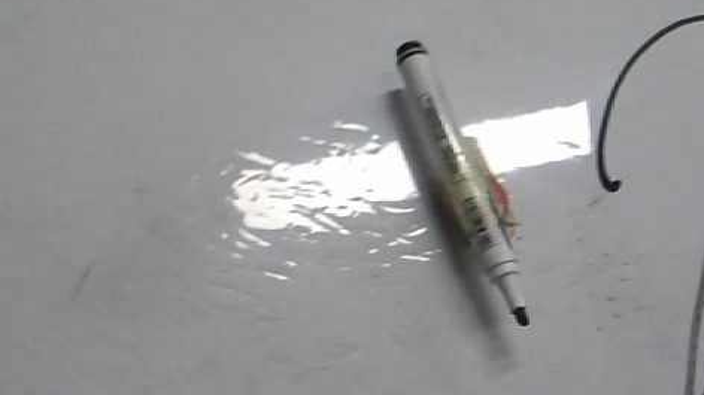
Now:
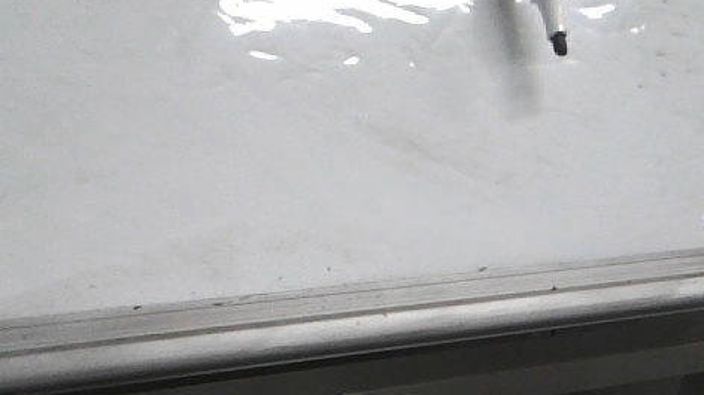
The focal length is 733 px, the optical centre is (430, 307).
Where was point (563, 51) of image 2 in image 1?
[525, 322]
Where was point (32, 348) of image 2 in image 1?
out of view
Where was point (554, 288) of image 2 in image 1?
out of view
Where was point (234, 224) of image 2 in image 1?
out of view
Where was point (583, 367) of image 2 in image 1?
out of view
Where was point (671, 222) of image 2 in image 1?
out of view
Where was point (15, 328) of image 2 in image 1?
out of view
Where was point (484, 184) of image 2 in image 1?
out of view
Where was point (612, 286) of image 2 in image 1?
out of view
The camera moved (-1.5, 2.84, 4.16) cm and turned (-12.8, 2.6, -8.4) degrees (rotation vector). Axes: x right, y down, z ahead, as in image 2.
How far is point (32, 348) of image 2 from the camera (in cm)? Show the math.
Same point in image 1: out of view, so can't triangulate
Depth by eye ≈ 20.0 cm
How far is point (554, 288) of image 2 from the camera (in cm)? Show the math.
Same point in image 1: out of view, so can't triangulate
Depth by eye ≈ 24.0 cm
